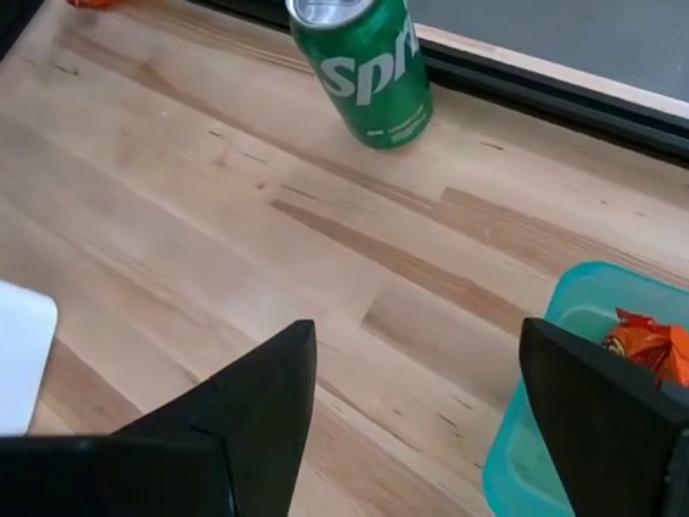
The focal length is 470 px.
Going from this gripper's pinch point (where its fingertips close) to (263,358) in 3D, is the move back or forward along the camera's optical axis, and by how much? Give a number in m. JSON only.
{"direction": "back", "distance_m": 0.024}

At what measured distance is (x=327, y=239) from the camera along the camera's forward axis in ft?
1.117

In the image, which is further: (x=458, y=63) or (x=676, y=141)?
(x=458, y=63)

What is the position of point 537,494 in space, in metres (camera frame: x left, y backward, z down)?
(-0.108, -0.251, 0.132)

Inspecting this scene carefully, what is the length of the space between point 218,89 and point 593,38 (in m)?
1.216

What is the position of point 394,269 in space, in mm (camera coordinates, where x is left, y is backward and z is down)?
(-34, -317, 7)

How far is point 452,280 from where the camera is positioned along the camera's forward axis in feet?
0.987

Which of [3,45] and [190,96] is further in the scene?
[3,45]

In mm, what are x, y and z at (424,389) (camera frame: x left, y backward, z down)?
(-50, -288, 82)

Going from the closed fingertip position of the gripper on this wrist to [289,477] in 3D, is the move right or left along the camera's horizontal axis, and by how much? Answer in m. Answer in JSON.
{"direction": "left", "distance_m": 0.029}

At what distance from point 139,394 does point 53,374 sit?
0.087 meters

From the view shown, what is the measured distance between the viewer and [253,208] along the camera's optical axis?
370 millimetres

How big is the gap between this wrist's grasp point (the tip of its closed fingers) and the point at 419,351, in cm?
19.5

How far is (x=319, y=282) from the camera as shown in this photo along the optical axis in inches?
13.12

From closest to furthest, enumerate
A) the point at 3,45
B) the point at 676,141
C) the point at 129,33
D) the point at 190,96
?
1. the point at 676,141
2. the point at 190,96
3. the point at 129,33
4. the point at 3,45

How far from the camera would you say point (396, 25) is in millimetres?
244

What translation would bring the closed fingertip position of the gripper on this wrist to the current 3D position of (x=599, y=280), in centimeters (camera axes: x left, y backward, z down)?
(-10.7, -11.2, -0.7)

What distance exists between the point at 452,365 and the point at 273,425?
22.7cm

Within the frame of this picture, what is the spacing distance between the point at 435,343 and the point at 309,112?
0.689 ft

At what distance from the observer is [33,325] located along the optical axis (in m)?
0.378

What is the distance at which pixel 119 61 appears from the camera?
18.61 inches

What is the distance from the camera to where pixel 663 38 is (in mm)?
1151

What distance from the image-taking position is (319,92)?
38.0 centimetres

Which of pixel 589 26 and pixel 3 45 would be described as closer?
pixel 3 45

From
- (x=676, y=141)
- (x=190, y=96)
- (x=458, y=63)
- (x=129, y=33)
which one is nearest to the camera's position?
(x=676, y=141)

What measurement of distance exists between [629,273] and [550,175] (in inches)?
4.32

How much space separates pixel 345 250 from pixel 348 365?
3.16 inches
